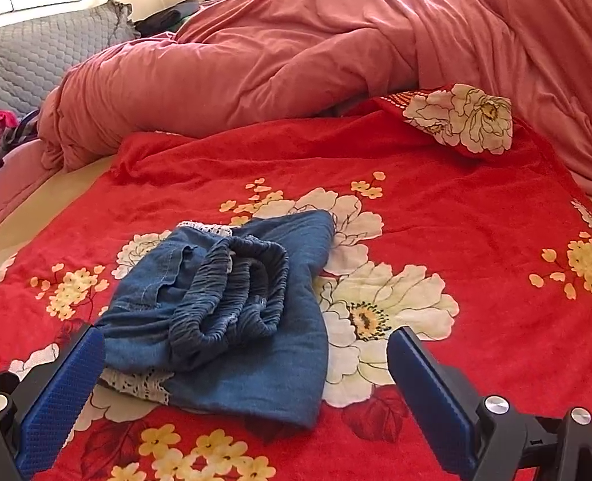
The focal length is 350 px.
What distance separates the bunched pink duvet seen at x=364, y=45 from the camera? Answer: approximately 477 mm
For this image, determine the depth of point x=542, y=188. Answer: approximately 363 mm
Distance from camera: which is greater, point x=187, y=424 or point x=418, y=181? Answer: point x=418, y=181
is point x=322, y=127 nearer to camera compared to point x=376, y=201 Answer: no
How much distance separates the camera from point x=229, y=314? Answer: approximately 244 mm
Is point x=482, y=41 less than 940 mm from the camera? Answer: yes
